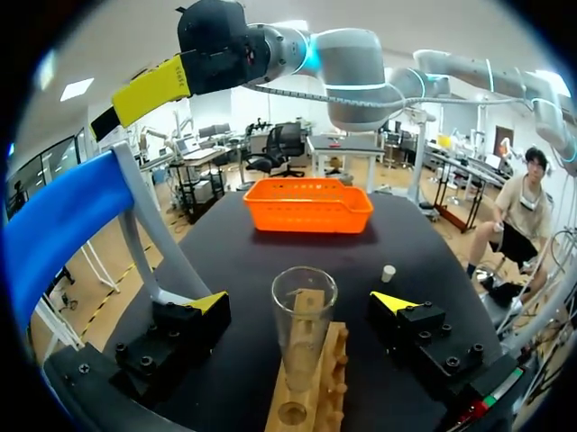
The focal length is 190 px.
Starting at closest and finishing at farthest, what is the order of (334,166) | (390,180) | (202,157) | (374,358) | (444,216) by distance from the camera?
(374,358) < (202,157) < (444,216) < (390,180) < (334,166)

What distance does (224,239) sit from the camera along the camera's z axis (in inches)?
17.16

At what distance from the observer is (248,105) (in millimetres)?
4416

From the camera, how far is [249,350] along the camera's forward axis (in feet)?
0.70

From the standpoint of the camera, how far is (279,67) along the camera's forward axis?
0.18 m

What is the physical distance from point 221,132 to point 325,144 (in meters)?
4.41

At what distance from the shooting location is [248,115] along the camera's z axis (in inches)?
179.95

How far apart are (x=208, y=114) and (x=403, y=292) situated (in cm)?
623.6

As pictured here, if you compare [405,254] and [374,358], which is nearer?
[374,358]

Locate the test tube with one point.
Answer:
(305, 328)

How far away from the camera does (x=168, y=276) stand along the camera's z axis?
32.5 centimetres

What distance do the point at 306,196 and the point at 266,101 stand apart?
5060 mm

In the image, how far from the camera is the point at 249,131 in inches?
88.28

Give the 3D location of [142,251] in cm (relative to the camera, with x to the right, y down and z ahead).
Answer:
(-23.7, 4.0, 22.0)

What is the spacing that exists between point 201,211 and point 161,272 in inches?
81.62

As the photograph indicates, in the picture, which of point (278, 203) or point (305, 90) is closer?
point (278, 203)

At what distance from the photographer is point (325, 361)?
7.48 inches

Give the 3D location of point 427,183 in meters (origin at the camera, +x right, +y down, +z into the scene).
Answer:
(2.611, -0.846, 3.135)
